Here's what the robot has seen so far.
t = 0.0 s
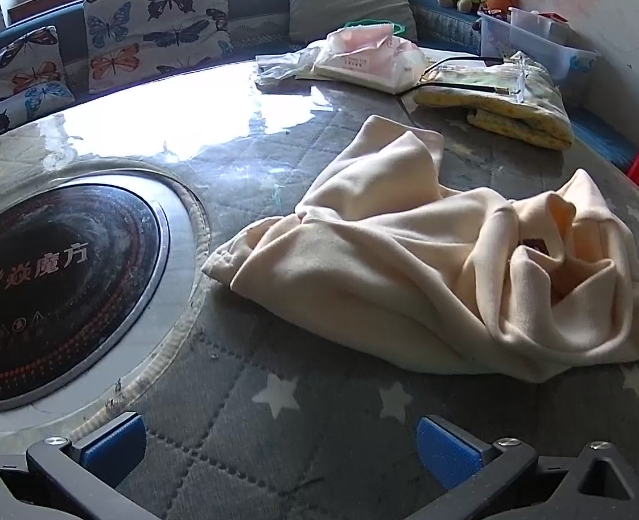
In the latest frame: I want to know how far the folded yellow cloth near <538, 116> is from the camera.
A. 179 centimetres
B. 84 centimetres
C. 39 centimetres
C
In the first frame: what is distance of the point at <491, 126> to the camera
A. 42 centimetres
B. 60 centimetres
A
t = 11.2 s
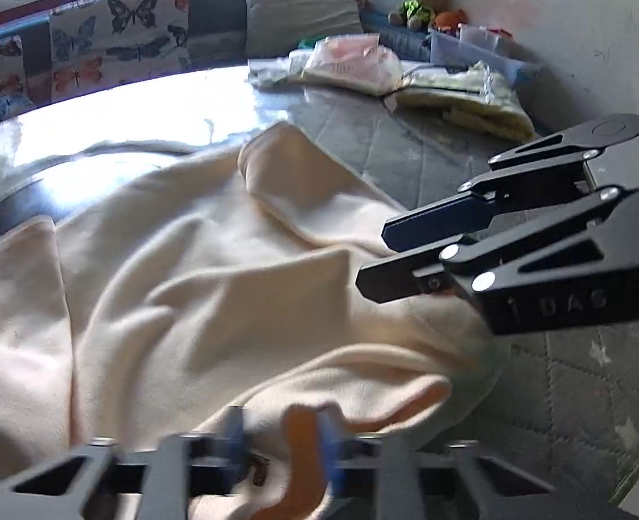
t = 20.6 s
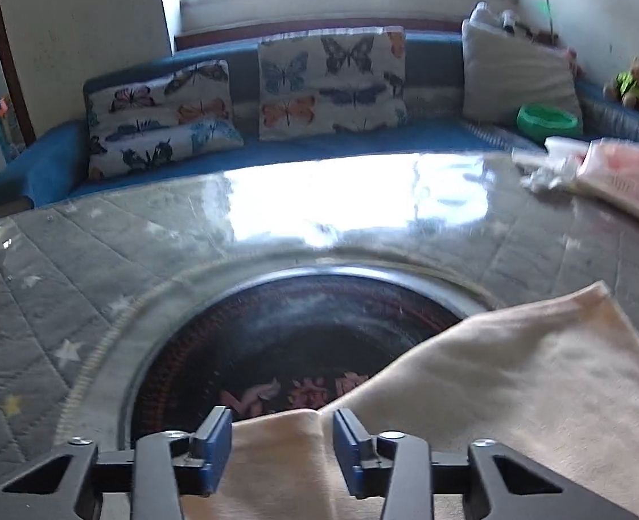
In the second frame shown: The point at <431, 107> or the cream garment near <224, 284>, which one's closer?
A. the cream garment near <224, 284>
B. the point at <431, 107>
A
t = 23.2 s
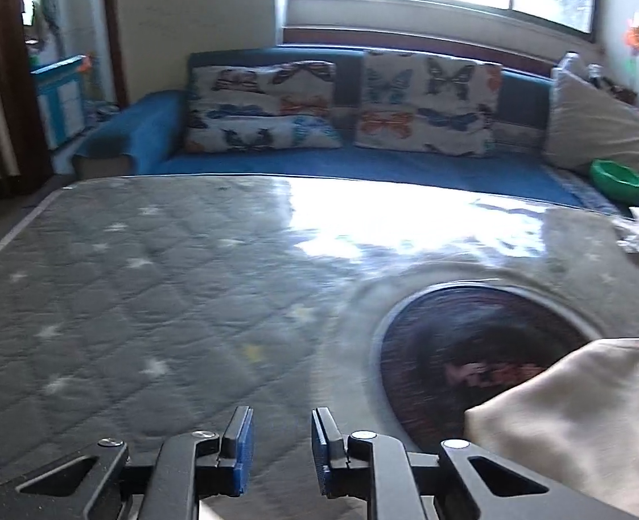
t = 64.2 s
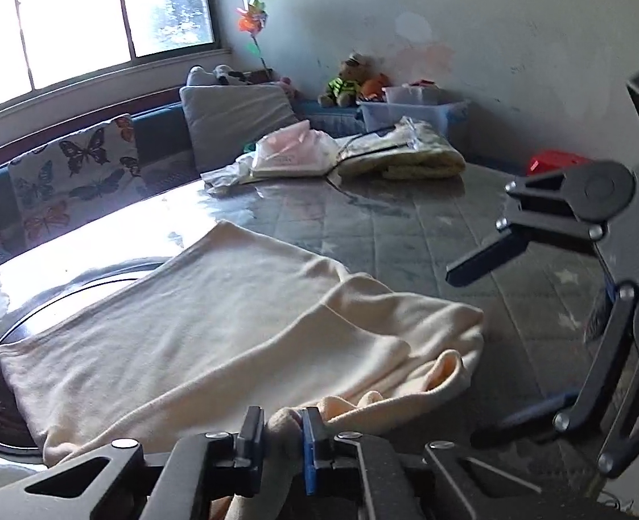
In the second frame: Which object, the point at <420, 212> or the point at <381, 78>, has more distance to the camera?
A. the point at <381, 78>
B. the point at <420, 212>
A
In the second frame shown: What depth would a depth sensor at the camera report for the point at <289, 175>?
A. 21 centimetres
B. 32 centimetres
B
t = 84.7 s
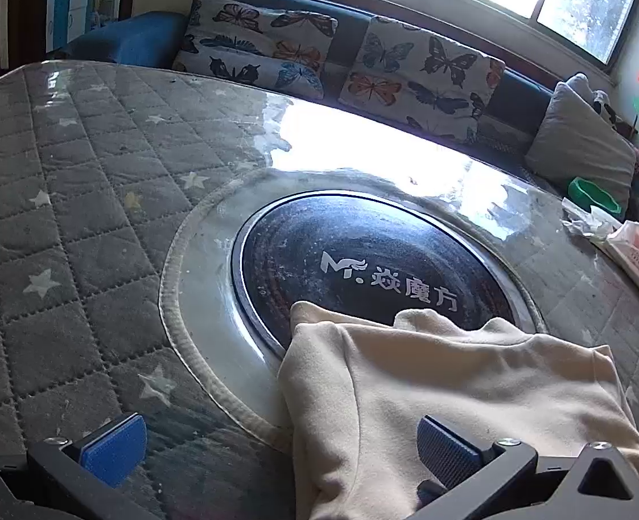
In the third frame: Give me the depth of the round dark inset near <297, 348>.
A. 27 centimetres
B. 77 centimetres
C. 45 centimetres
A
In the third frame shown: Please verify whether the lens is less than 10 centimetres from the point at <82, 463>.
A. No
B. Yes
B
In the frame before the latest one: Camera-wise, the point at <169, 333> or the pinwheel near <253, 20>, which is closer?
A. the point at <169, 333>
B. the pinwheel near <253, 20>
A
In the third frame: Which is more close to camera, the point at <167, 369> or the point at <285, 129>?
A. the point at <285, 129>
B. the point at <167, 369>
B
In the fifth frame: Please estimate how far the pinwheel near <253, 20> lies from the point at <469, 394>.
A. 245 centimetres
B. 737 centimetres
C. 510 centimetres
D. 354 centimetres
A
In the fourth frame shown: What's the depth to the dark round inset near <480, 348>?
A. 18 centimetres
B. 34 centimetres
B
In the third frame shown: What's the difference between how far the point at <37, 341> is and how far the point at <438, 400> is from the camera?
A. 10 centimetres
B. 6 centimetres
B
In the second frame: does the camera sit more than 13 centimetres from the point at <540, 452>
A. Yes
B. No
A
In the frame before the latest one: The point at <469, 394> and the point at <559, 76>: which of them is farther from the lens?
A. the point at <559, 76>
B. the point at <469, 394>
A
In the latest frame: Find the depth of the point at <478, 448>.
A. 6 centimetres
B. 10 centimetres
B
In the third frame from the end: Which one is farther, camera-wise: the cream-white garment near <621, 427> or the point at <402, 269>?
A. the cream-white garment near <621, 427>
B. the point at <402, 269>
B
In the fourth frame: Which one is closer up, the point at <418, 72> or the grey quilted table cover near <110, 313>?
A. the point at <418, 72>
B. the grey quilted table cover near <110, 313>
B
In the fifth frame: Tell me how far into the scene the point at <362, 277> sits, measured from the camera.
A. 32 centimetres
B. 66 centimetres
A
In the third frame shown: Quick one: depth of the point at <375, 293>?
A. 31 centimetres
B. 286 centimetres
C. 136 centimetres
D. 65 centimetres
A
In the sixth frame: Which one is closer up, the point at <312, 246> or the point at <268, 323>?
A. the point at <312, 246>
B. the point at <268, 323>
B
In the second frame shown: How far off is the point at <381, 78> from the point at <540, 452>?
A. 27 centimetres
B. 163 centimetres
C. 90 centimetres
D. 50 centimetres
D
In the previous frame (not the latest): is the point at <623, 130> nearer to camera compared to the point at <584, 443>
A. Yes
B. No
B
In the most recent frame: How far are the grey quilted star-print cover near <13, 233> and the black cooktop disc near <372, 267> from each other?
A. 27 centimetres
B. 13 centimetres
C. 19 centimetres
A
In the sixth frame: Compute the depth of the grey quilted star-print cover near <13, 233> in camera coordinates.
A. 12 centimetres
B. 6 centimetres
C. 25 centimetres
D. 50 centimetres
C
